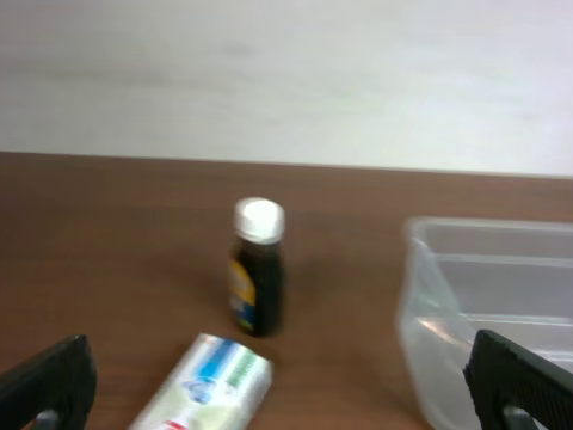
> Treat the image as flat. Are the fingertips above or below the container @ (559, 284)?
below
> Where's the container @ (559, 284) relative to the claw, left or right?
right
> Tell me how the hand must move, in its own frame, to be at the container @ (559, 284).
right 0.232 m / down 0.123 m / forward 0.196 m
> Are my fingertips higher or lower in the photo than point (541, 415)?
higher
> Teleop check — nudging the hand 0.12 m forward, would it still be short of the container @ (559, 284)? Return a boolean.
true
